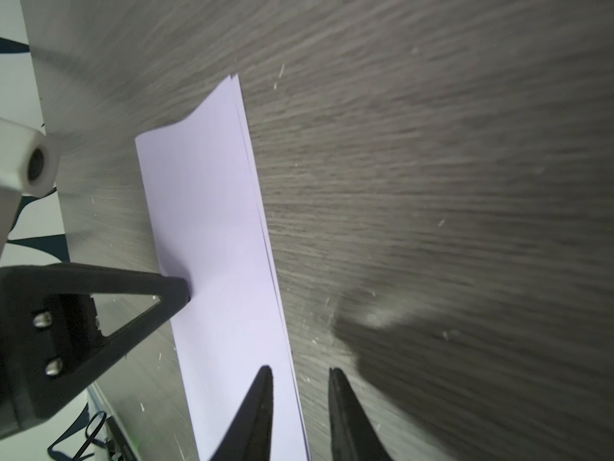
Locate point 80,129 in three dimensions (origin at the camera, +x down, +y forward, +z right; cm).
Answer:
(-11.2, 29.6, -26.6)

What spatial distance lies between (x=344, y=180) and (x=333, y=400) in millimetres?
66

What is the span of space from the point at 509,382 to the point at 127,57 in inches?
10.65

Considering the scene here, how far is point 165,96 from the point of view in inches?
6.34

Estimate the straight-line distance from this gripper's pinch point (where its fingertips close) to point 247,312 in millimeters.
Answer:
54

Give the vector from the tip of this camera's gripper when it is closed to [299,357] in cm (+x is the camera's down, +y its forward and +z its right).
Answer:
(0.3, 2.5, 0.0)

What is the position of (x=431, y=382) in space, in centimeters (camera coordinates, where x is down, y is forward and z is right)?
(4.5, 8.2, 3.9)

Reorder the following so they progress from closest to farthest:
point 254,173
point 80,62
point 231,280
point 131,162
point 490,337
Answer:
1. point 490,337
2. point 254,173
3. point 231,280
4. point 131,162
5. point 80,62

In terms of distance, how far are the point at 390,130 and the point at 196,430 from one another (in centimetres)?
25.0

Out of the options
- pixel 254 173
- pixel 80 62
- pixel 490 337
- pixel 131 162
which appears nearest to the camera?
pixel 490 337

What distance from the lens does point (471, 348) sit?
7.4 centimetres

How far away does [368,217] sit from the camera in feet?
0.286

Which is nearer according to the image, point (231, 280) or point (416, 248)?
point (416, 248)

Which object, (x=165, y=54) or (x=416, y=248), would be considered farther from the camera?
(x=165, y=54)

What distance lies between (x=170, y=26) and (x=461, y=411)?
0.697ft

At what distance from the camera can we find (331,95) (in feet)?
0.293

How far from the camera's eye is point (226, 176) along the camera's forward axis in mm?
132

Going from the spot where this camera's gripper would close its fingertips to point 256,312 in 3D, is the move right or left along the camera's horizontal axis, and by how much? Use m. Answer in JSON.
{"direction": "left", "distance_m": 0.023}

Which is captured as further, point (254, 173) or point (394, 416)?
point (254, 173)

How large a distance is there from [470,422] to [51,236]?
705mm

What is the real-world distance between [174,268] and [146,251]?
5.4 cm

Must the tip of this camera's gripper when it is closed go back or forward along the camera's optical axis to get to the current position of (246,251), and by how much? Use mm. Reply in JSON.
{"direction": "forward", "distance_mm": 38}

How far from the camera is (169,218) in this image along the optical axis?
0.593 ft

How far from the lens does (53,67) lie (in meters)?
0.340

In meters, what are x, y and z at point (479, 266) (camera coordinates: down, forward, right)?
(0.009, 0.070, 0.046)

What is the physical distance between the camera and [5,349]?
0.104m

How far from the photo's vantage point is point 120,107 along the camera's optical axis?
0.210 m
